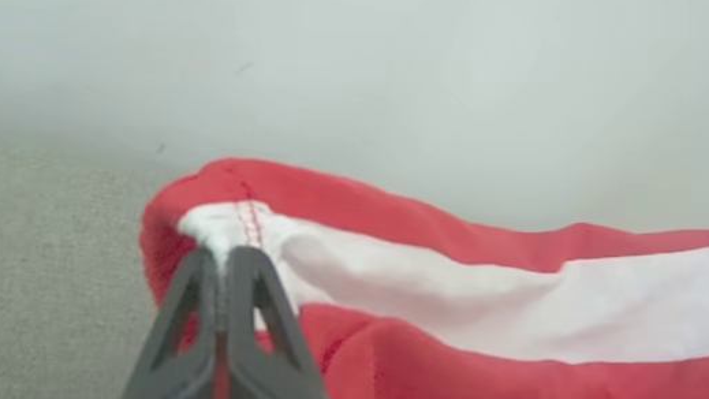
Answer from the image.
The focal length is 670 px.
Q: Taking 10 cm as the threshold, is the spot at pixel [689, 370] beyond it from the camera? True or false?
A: True
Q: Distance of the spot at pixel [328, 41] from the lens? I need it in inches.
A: Approx. 20.0 in
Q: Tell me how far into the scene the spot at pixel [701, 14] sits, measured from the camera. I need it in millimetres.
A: Approx. 627 mm
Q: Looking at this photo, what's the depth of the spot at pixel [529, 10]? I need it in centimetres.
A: Approx. 55.7 cm
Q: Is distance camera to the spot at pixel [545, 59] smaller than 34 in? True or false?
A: True
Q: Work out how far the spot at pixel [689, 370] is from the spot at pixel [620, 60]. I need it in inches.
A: Approx. 17.4 in
